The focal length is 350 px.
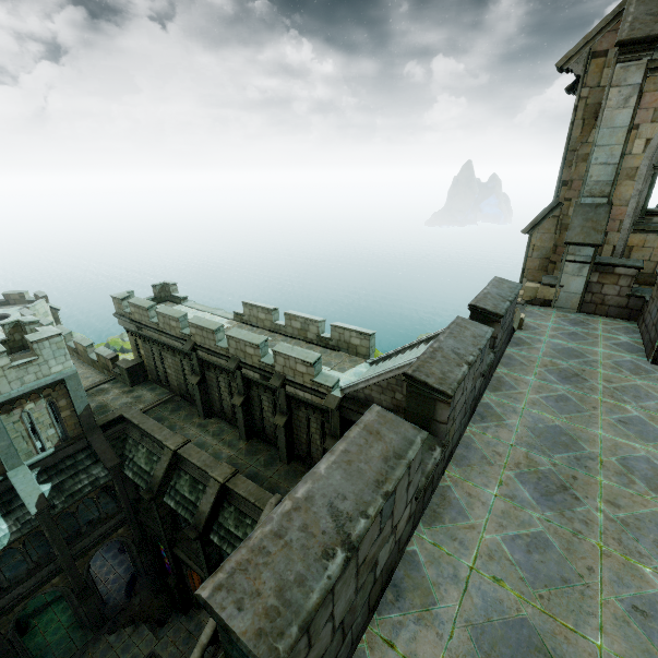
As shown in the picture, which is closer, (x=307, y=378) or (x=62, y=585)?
(x=307, y=378)

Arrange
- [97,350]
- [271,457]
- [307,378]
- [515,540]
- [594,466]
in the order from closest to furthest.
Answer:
[515,540]
[594,466]
[307,378]
[271,457]
[97,350]

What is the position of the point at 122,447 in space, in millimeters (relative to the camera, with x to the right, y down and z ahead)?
(-11469, 6633, 19476)

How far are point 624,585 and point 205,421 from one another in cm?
1942

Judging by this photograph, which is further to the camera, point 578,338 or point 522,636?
point 578,338

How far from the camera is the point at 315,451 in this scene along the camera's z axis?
16.1m

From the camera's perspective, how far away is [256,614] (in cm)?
214

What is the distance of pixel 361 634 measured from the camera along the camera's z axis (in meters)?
3.36

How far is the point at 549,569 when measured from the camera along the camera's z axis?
3.94 m

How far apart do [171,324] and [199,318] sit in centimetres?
216

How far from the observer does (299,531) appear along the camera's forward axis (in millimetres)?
2609

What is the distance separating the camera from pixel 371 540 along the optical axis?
2964 mm

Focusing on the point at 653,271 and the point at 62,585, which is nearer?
the point at 653,271

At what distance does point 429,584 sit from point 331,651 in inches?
61.8

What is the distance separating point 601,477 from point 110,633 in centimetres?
2627

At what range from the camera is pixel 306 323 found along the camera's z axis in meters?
18.2

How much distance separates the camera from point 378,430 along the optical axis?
11.9 feet

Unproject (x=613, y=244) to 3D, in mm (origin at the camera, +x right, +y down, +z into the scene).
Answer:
(8507, -2501, 10377)

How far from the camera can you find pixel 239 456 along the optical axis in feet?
57.4

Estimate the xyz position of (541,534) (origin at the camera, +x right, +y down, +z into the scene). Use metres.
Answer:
(2.65, 2.56, 4.32)

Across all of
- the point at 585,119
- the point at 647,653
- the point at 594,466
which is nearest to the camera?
the point at 647,653

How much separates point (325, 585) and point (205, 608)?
29.9 inches

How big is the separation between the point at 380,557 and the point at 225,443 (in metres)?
16.6
